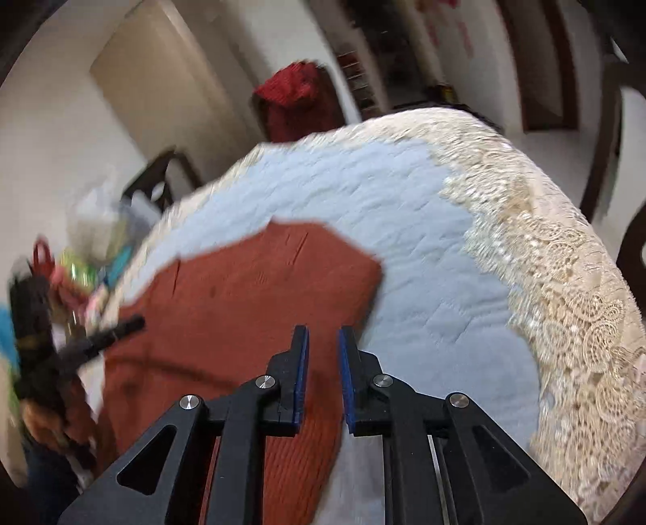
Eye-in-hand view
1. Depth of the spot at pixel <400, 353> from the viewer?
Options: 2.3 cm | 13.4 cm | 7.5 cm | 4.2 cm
13.4 cm
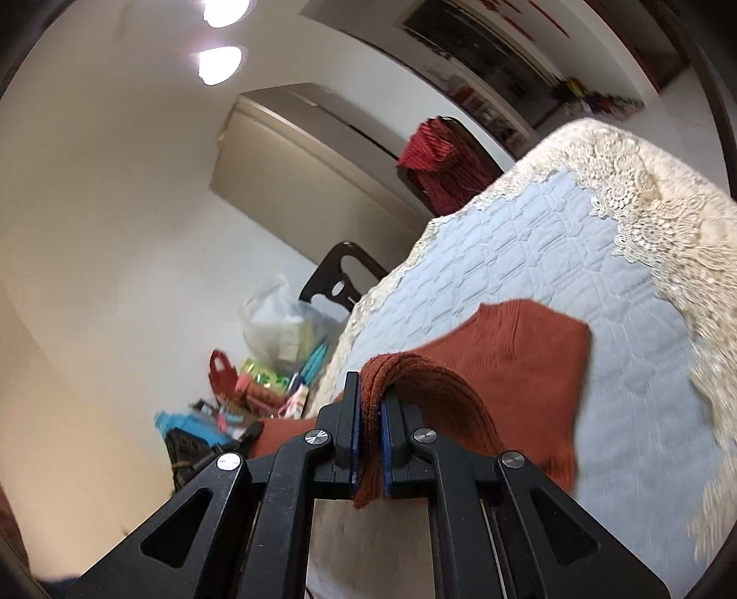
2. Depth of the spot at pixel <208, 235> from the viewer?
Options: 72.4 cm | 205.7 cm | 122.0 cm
122.0 cm
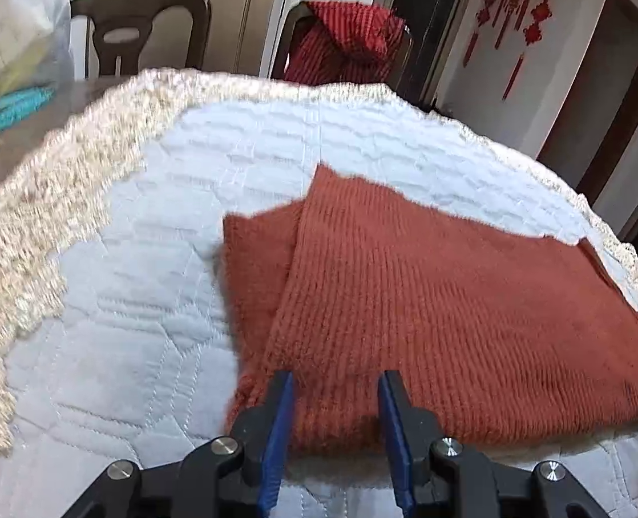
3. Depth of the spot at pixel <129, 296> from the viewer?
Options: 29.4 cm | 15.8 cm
15.8 cm
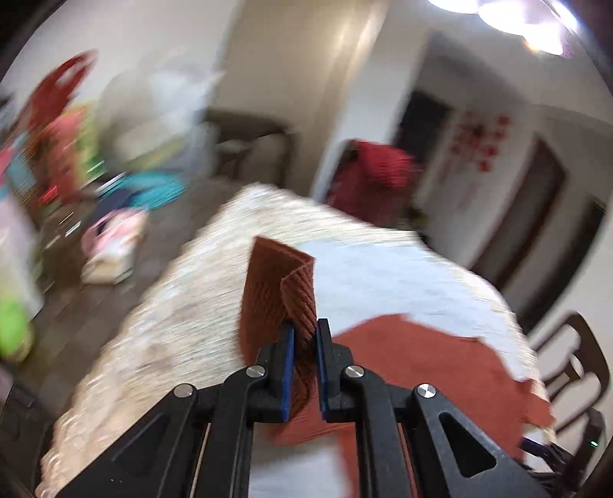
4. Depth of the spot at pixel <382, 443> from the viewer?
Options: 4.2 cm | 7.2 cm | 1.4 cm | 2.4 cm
4.2 cm
